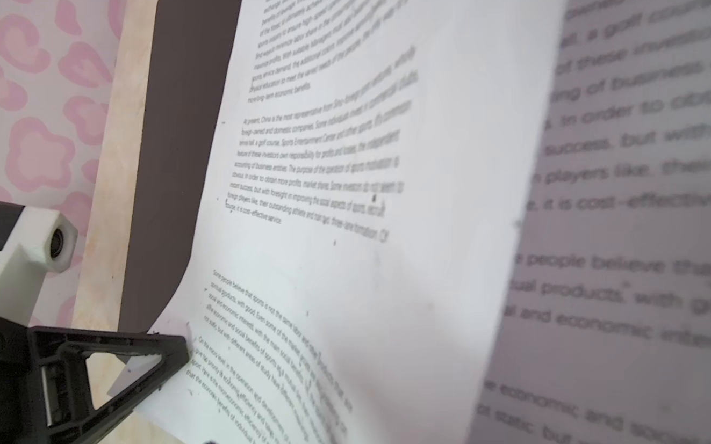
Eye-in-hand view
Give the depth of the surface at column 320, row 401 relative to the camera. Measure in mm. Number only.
130

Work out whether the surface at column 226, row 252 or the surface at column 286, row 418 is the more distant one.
surface at column 226, row 252

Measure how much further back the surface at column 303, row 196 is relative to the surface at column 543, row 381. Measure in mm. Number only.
59

